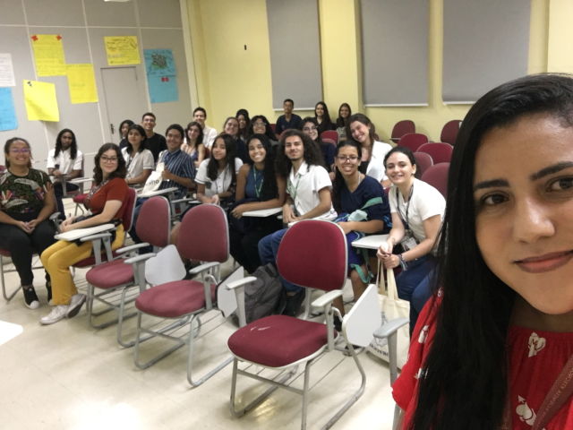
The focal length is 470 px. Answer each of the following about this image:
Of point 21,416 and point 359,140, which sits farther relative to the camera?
point 359,140

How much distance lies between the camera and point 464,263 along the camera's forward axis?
72 cm

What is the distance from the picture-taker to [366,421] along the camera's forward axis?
2.23 metres

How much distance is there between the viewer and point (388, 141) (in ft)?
24.9

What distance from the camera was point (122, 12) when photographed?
885cm

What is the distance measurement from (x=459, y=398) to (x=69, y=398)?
8.36ft

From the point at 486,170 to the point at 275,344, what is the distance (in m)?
1.65

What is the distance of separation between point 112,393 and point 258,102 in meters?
7.71

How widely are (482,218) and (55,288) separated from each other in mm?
3687

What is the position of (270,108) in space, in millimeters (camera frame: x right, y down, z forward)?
(-314, -2126, 9367)

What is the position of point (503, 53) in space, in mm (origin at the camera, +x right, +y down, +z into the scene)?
(2713, -2019, 5840)

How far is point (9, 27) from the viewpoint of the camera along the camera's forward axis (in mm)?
7520

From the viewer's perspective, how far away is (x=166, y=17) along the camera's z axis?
9562 mm

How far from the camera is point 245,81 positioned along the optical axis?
31.8 ft

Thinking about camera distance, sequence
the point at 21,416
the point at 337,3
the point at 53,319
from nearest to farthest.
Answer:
1. the point at 21,416
2. the point at 53,319
3. the point at 337,3

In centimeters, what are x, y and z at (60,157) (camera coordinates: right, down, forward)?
(-297, -76, 614)

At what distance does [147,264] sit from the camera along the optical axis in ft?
10.3

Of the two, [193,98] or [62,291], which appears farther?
[193,98]

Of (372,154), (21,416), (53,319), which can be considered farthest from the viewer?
(372,154)

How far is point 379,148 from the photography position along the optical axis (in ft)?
14.7

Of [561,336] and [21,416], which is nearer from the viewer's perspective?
[561,336]

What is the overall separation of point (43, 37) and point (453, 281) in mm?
8921

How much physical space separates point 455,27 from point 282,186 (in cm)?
400
